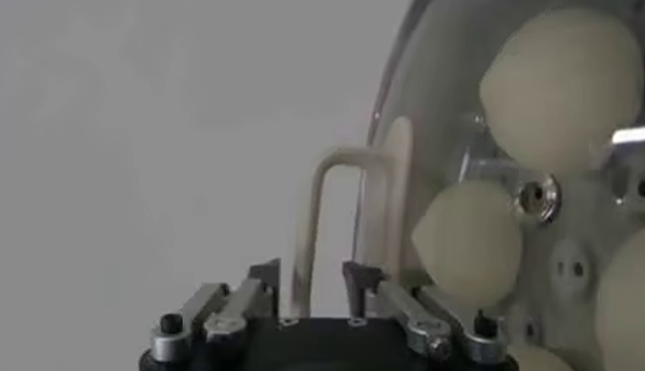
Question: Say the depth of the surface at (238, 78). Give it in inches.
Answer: 20.3 in.

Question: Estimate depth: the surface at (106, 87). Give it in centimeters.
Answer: 49.4 cm.

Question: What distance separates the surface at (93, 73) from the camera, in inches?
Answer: 19.3 in.

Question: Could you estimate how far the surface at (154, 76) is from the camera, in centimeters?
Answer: 50.1 cm.

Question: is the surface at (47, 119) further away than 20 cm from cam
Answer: Yes.

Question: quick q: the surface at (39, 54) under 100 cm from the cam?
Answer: Yes.

